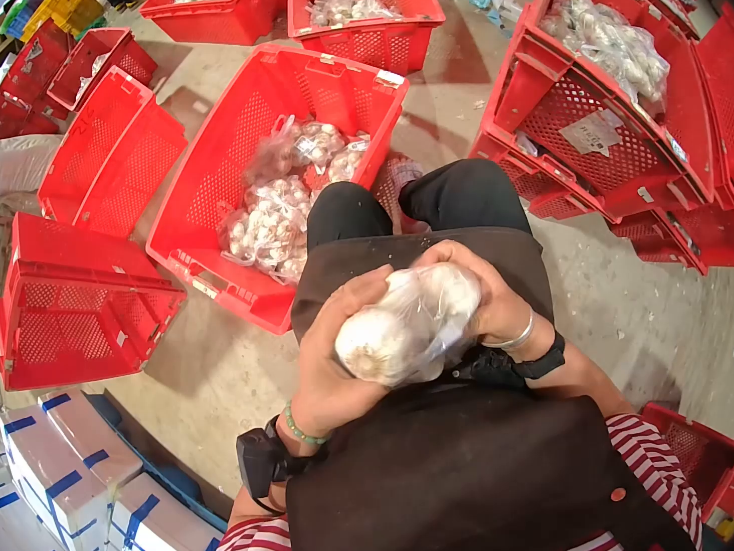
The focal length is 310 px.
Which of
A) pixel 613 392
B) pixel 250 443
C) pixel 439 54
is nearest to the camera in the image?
pixel 250 443

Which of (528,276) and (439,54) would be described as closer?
(528,276)

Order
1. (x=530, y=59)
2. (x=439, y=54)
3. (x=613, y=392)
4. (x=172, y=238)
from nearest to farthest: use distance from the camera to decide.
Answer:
(x=613, y=392) → (x=530, y=59) → (x=172, y=238) → (x=439, y=54)

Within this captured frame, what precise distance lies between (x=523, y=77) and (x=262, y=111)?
2.312 feet

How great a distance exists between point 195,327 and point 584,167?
118.2 centimetres

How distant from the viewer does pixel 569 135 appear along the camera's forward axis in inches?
18.21

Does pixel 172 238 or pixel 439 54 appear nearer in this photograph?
pixel 172 238

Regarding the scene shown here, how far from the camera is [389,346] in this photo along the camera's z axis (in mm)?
203

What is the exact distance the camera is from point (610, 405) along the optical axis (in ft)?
0.805

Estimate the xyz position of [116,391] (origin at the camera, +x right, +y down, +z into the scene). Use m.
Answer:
(-1.021, 0.491, 0.888)

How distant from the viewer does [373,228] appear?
43.8 cm

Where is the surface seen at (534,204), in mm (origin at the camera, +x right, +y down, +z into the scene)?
(521, -214, 830)

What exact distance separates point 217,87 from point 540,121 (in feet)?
3.579

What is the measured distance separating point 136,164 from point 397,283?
3.289 ft

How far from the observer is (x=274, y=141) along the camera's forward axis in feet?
2.648

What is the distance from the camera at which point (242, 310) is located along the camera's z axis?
1.902ft

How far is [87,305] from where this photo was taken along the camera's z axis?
79.9cm

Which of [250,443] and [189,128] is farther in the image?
[189,128]

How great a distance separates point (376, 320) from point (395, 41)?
2.795ft

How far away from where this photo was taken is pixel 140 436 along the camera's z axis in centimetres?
87.4

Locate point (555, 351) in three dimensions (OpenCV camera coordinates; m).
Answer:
(0.195, 0.078, 0.267)

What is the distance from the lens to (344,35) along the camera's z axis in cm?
63.9

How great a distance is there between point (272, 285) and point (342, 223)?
460 millimetres
